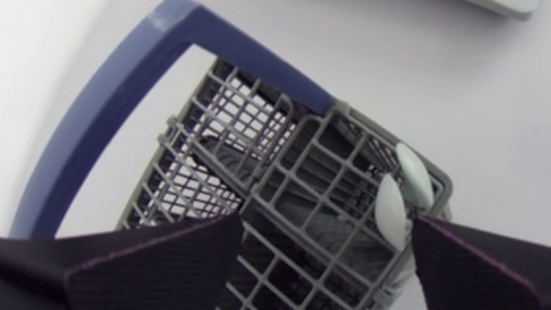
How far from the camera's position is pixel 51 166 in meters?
0.084

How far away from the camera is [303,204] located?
156mm

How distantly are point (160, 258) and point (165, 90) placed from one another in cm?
36.6

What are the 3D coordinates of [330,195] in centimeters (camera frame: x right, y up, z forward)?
(2.3, -1.7, 14.9)

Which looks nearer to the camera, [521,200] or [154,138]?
[521,200]

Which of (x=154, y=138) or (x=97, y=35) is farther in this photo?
(x=97, y=35)

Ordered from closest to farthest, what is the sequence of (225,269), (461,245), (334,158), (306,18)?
(461,245), (225,269), (334,158), (306,18)

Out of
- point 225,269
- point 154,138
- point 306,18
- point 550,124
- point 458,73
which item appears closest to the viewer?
point 225,269

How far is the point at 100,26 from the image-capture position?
22.58 inches

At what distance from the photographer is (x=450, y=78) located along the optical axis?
0.819 feet

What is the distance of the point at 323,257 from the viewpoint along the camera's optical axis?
0.470 feet

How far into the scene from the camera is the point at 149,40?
3.47 inches

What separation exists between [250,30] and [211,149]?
22.3 cm

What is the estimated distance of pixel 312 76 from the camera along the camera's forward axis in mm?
313

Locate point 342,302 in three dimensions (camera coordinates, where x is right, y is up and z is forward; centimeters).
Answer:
(2.5, -6.0, 13.5)

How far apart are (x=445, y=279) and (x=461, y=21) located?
25.6 centimetres

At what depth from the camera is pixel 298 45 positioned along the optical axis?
33.1 centimetres

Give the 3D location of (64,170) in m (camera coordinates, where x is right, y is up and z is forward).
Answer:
(-0.057, -0.005, 0.083)

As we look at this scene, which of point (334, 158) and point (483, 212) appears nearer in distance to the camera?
point (334, 158)

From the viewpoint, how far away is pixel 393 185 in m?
0.113

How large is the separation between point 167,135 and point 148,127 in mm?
221

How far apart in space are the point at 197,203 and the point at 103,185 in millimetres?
300

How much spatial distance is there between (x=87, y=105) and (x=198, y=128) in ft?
0.354
